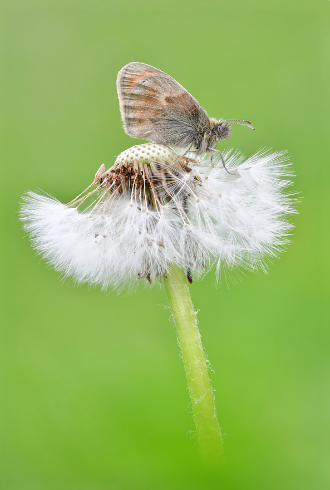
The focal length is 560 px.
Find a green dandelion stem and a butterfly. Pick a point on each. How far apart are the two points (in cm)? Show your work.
Green dandelion stem: at (194, 362), depth ≈ 8.3 cm
Butterfly: at (166, 111), depth ≈ 9.1 cm
Gap across the image ≈ 3.9 cm
Depth gap = 9.1 - 8.3 = 0.8 cm
Distance = √(gap across the image² + depth gap²) = √(3.9² + 0.8²) = 4.0 cm
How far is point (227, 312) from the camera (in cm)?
11.2
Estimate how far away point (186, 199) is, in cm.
9.2
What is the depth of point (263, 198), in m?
0.10
